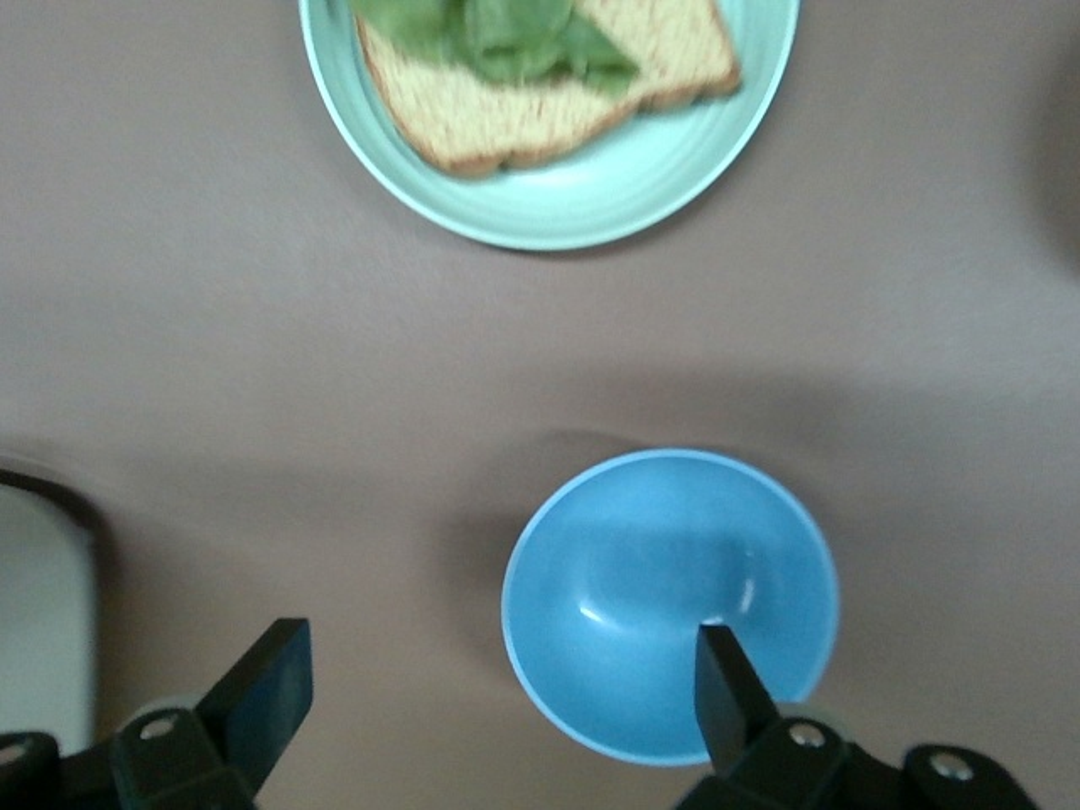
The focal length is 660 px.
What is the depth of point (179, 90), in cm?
29.2
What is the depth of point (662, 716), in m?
0.293
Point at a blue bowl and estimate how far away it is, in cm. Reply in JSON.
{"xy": [665, 540], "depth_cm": 30.6}
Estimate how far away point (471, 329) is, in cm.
30.3
